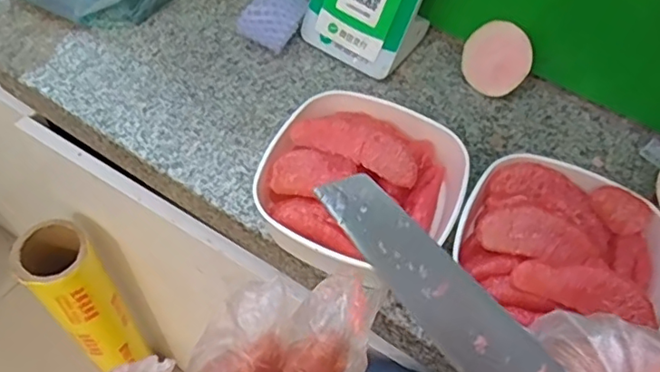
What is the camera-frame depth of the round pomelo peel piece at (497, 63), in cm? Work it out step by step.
Edge pixels: (496, 19), (496, 97)
True span across the line of sight: about 8.1 cm
Span in pixels = 97 - 19 = 78 px
Focal length: about 580 px
Distance from the camera = focal length * true span / span in pixels = 580 * 8.1 / 78 = 60.2 cm
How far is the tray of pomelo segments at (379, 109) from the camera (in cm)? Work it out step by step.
Edge pixels: (253, 181), (468, 181)
True span across the line of sight: about 18.7 cm
Span in pixels = 468 - 253 = 215 px
Distance from the camera = focal length * true span / span in pixels = 580 * 18.7 / 215 = 50.4 cm
